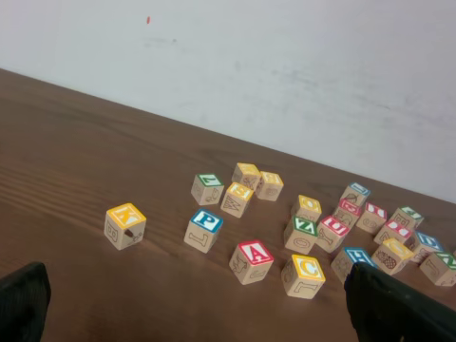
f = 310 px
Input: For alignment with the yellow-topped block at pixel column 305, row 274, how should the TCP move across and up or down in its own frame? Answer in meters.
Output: It's 0.110 meters right and 0.153 meters down in the gripper's frame.
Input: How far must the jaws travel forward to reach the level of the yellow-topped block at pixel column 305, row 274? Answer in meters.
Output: Estimated 0.158 meters.
